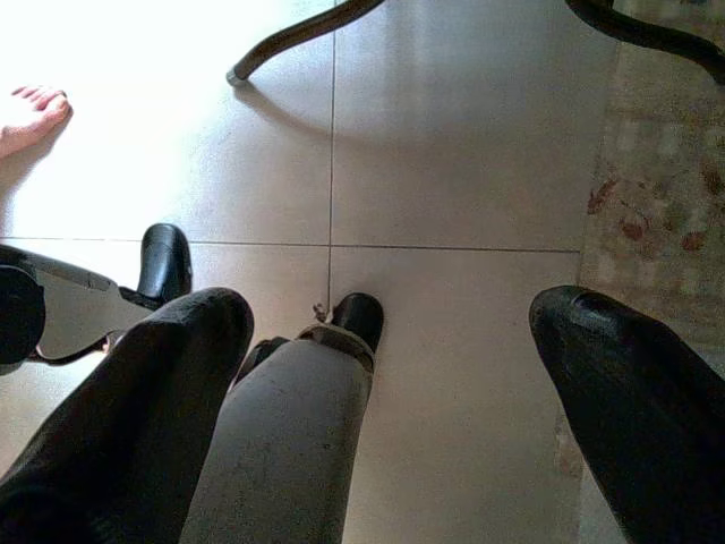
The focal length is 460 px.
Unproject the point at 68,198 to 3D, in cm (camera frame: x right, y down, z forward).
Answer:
(-41.2, -9.5, 65.0)

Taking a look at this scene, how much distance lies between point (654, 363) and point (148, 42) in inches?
28.24

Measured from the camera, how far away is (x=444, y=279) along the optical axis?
612 mm

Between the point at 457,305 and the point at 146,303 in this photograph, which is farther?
the point at 457,305

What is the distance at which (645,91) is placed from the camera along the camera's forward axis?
575 millimetres

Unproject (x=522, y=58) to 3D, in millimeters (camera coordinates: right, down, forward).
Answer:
(208, -263, 578)

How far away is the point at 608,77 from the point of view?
0.58 m

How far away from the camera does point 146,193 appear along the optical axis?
0.64m

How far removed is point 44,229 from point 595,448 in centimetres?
76.3

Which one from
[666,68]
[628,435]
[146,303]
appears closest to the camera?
[628,435]

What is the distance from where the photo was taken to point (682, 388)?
0.06 metres

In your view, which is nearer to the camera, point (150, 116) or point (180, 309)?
point (180, 309)

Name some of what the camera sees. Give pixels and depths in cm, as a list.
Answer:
- tiled floor [452, 149]: 59.3 cm

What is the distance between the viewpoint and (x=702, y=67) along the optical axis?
1.837 feet

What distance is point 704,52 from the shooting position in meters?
0.52

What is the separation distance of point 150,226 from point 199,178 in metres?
0.10

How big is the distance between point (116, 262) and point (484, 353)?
52.8 centimetres

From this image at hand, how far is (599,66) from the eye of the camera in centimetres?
57.7
